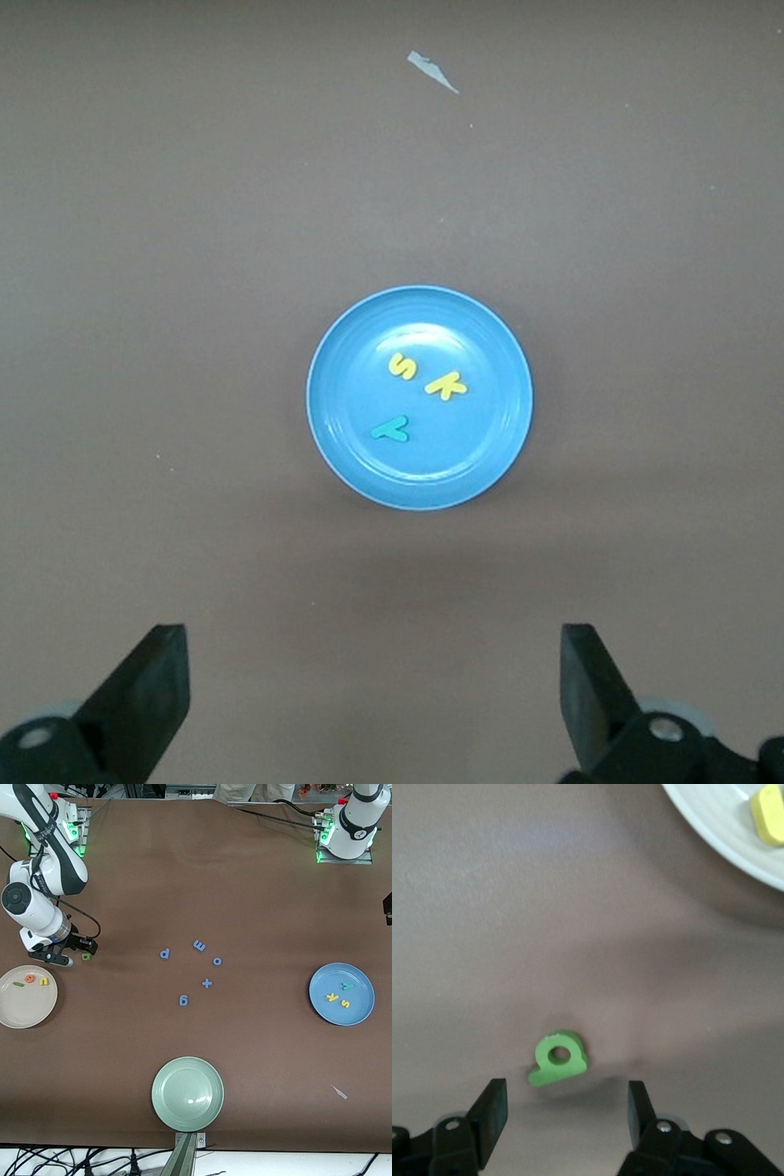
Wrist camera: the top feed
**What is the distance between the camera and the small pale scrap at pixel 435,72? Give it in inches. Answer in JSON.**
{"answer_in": 22}

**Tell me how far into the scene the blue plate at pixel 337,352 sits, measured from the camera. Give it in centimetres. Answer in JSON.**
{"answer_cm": 57}

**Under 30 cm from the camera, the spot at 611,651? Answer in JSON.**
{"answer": false}

